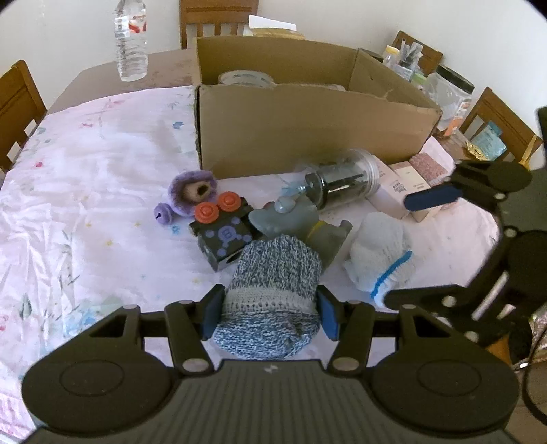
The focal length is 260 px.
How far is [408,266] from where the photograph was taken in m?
0.183

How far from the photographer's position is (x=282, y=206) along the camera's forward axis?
7.44 inches

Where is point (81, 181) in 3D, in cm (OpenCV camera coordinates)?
(-21.8, -5.5, 23.0)

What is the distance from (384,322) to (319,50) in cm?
42.6

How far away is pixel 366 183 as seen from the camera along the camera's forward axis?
24.0cm

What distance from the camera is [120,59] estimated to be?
0.357m

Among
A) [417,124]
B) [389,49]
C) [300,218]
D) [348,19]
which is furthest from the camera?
[348,19]

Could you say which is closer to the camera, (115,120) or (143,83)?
(115,120)

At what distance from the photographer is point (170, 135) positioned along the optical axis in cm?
29.4

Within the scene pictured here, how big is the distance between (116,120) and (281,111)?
0.262 metres

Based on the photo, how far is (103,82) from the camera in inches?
15.71

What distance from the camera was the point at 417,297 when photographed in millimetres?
133

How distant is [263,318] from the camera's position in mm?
121

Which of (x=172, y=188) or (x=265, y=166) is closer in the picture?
(x=172, y=188)

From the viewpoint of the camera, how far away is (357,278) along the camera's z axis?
7.51 inches

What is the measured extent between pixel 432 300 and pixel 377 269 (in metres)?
0.057

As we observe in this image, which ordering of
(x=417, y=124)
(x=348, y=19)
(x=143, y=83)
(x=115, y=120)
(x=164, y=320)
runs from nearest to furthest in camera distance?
(x=164, y=320), (x=417, y=124), (x=115, y=120), (x=143, y=83), (x=348, y=19)

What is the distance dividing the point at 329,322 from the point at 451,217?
28.8cm

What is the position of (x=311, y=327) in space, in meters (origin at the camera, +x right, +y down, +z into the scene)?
(0.022, 0.051, 0.125)

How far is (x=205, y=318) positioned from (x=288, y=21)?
57.69 inches

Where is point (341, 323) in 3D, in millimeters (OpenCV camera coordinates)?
(28, 37, 94)

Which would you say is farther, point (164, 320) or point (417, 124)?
point (417, 124)

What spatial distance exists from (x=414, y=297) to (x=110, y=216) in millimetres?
261
